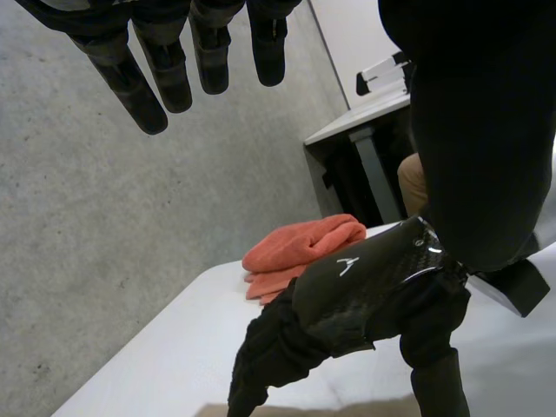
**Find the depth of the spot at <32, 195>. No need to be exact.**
About 62 centimetres.

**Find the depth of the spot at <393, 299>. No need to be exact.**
About 18 centimetres.

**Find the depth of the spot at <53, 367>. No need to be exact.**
About 59 centimetres.

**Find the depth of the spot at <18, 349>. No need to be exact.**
About 56 centimetres.

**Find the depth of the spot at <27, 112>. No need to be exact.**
About 64 centimetres.

